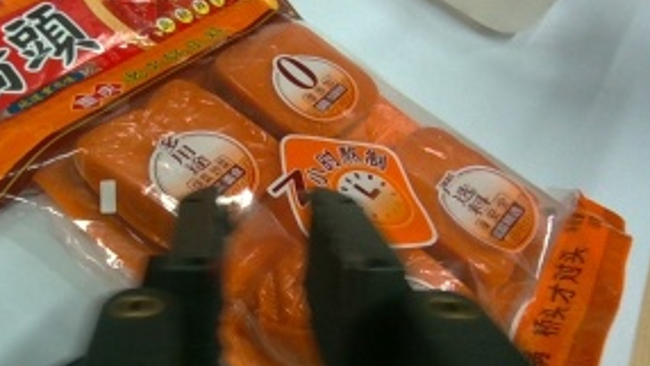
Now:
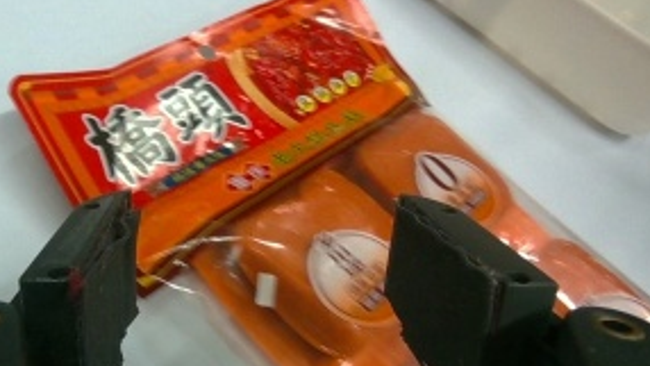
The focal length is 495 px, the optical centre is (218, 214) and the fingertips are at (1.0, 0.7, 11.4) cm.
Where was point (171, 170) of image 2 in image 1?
[17, 98]
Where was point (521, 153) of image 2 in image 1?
[401, 58]
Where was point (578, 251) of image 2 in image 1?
[444, 136]
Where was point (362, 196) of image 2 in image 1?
[213, 100]
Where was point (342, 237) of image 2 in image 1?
[187, 138]
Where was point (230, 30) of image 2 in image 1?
out of view
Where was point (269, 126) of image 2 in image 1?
[124, 48]
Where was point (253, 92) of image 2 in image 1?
[107, 17]
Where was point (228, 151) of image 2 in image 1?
[79, 75]
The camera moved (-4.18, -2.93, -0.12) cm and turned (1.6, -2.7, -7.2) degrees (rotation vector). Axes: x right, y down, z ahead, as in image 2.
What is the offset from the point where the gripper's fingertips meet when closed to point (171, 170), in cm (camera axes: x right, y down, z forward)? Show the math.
Match in image 1: (17, 98)
Lens distortion: small
Without the rotation = (17, 98) rotated by (-1.6, 2.7, 7.2) degrees = (60, 92)
Shift in x = 60 − 171 = -111 px
Pixels from centre = 60 − 218 = -158 px
Depth = (focal length × move right − pixels from centre × move ahead) / shift = (495 × (-4.18) − (-158) × (-0.12)) / (-111) = (-2069.1 − 18.96) / (-111) = -2088.06 / (-111) = 18.8 cm
Right of the camera = (x − centre x) × depth / focal length = (171 − 218) × 18.8 / 495 = -1.8 cm
Down from the camera = (y − centre y) × depth / focal length = (170 − 214) × 18.8 / 495 = -1.7 cm
Offset = (right, down, depth) − fingertips = (-1.8, -1.7, 18.8) − (1.0, 0.7, 11.4) = (-2.8, -2.4, 7.4) cm
If I closed now, would that point be between the fingertips? no
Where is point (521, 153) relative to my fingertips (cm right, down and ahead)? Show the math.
Match in image 1: (401, 58)
Lens distortion: small
Without the rotation = (401, 58) rotated by (-1.6, 2.7, 7.2) degrees = (444, 96)
Shift in x = 444 − 521 = -77 px
Pixels from centre = 444 − 218 = 226 px
Depth = (focal length × move right − pixels from centre × move ahead) / shift = (495 × (-4.18) − 226 × (-0.12)) / (-77) = (-2069.1 − (-27.12)) / (-77) = -2041.98 / (-77) = 26.5 cm
Right of the camera ≈ 16.4 cm
Down from the camera ≈ -3.3 cm
Offset = (right, down, depth) − fingertips = (16.4, -3.3, 26.5) − (1.0, 0.7, 11.4) = (15.4, -4.0, 15.1) cm
If I closed now, would that point be between the fingertips? no
